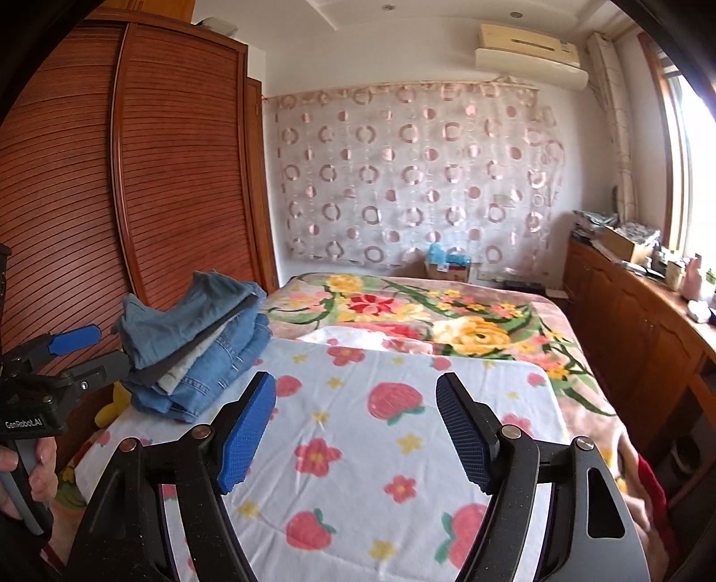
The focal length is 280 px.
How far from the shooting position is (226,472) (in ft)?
0.20

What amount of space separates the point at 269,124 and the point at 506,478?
8.028 feet

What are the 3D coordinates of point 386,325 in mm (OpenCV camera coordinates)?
(119, 70, 1071)

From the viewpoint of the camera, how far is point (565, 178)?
1.40 metres

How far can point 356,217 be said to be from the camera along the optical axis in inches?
79.22

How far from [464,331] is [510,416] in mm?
729

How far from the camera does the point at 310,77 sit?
158.4cm

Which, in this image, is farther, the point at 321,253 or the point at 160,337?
the point at 321,253

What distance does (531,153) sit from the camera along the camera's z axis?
4.625ft

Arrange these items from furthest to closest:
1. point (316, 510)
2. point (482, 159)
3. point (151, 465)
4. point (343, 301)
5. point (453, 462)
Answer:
point (482, 159) → point (343, 301) → point (453, 462) → point (316, 510) → point (151, 465)

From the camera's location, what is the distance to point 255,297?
1.455 feet

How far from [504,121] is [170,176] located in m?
1.95

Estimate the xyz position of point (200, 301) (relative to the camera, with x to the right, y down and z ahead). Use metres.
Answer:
(-0.249, -0.010, 0.398)

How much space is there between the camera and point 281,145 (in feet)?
6.18

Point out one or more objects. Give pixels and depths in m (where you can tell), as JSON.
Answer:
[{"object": "cardboard box", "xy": [452, 271], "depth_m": 1.760}, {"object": "bed", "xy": [595, 403]}, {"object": "floral blanket", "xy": [448, 323], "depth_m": 1.083}, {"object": "louvred wooden wardrobe", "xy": [156, 179], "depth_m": 0.702}]

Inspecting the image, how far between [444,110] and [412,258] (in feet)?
3.74

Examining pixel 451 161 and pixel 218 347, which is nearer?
pixel 218 347

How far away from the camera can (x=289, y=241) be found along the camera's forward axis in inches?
88.40
